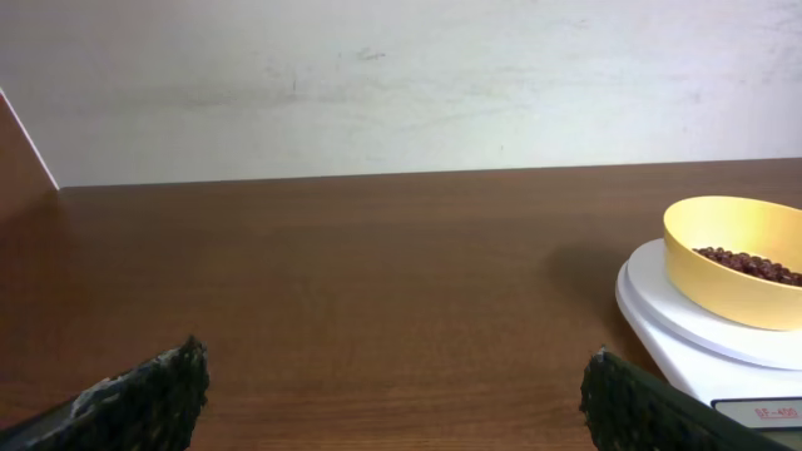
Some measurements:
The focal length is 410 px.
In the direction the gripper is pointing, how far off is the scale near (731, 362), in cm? 12.8 cm more.
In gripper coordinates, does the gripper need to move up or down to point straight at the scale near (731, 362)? The gripper should go down.
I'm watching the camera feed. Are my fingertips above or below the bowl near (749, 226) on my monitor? In the photo, the fingertips are below the bowl near (749, 226).
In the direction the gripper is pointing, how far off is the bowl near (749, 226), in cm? 22.4 cm more.
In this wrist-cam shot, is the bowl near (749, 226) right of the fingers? Yes.
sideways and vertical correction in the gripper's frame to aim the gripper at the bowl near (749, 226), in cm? Move the gripper 28.4 cm right and 7.2 cm down.
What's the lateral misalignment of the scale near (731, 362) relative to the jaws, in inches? Maybe 8.5 in right.
